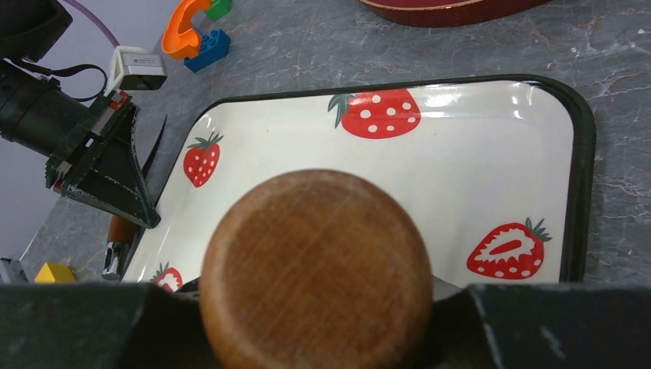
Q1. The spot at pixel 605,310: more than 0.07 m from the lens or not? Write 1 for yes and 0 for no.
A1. 0

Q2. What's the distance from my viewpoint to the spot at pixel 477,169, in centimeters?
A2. 20.6 cm

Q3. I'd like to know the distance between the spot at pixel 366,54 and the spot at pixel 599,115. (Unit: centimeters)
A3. 18.2 cm

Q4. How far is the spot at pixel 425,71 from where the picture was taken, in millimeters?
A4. 260 mm

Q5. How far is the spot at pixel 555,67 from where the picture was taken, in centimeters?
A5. 21.0 cm

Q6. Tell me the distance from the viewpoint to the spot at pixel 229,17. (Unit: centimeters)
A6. 47.8 cm

